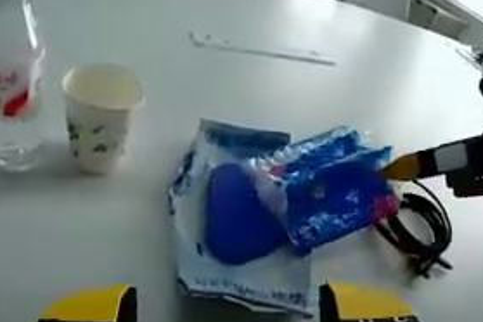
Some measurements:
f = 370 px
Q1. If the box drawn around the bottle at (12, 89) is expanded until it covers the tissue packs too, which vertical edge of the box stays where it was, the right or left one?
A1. Left

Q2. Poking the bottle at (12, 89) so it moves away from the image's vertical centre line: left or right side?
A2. Right

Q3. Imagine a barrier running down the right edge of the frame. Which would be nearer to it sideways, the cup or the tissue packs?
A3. The tissue packs

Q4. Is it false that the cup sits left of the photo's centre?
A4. No

